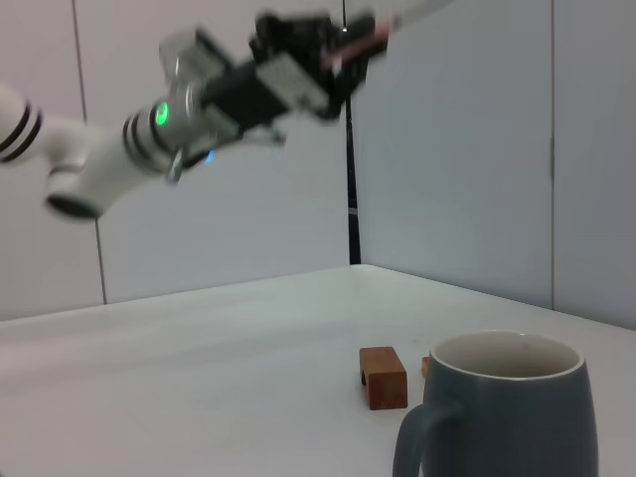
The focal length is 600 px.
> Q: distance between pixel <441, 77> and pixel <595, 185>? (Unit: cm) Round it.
It comes to 28 centimeters.
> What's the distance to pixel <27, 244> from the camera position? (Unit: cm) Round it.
I'd say 81 centimeters.
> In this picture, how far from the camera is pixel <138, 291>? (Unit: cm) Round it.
The camera is 90 centimeters from pixel <138, 291>.
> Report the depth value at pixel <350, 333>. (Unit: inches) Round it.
I'd say 27 inches.
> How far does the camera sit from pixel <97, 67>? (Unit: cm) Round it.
82 centimeters from the camera.
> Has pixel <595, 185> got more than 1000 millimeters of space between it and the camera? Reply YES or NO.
NO
